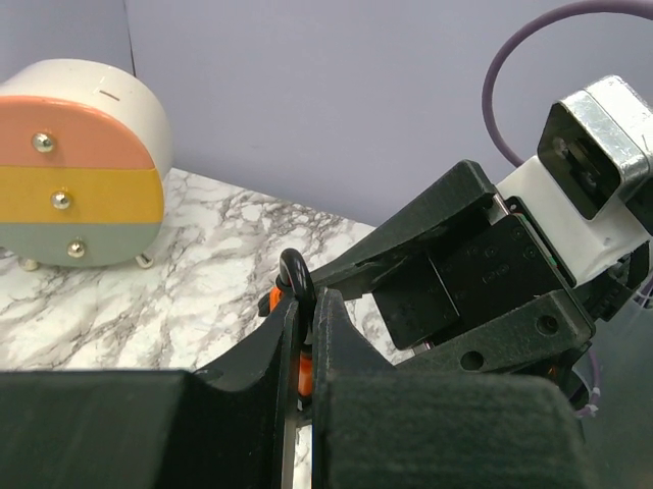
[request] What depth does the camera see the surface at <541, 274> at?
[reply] 170 mm.
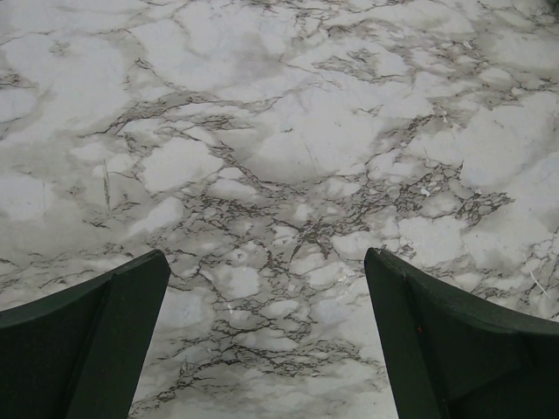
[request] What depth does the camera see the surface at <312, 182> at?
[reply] 270 mm.
